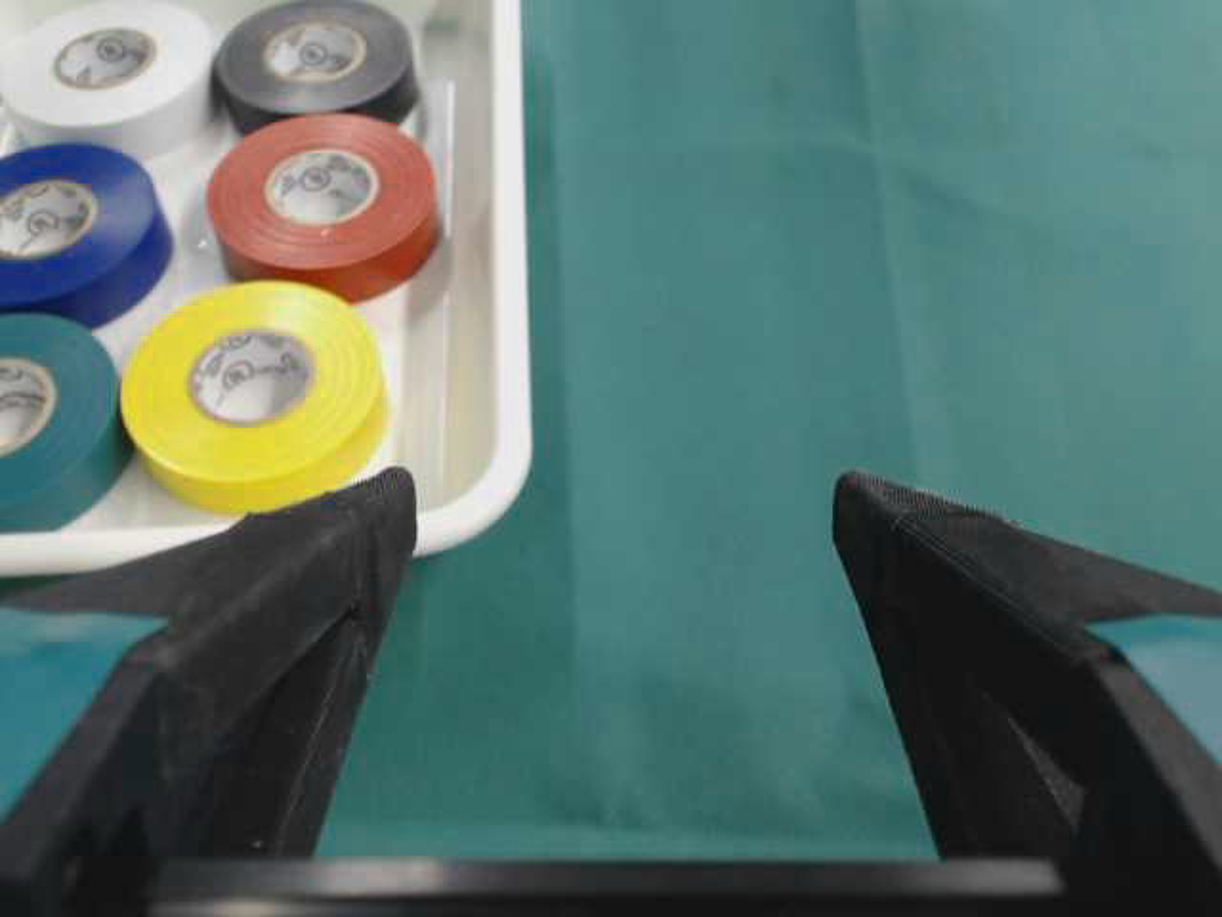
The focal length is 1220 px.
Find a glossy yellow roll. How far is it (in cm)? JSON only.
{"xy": [252, 390], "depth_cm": 37.6}
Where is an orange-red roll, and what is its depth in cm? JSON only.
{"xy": [325, 199], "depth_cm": 42.5}
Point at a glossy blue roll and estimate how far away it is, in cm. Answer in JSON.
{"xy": [86, 281], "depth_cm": 37.7}
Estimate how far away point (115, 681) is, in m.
0.093
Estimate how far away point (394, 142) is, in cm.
41.6
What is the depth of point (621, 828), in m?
0.298
